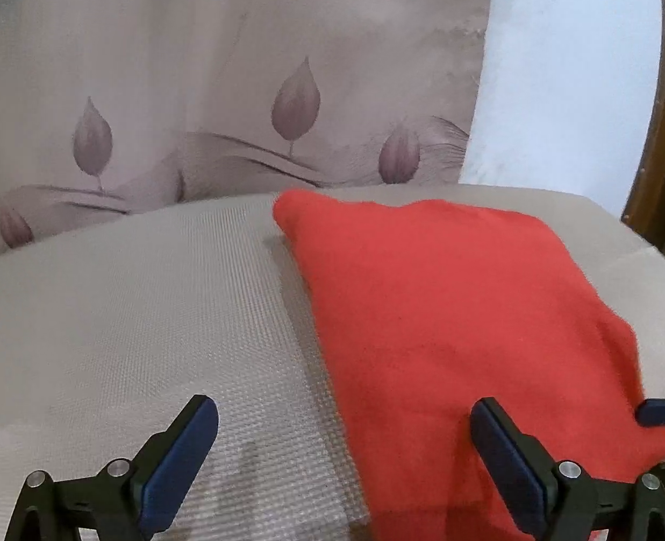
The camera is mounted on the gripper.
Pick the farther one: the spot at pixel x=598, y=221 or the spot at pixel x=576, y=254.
That's the spot at pixel x=598, y=221.
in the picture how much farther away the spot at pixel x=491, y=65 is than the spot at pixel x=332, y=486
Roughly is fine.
Roughly 22cm.
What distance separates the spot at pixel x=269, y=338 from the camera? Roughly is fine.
About 18cm from the camera.
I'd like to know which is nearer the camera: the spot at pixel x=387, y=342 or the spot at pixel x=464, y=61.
It's the spot at pixel x=387, y=342.
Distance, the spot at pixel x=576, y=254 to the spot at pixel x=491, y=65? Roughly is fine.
It's about 26cm.
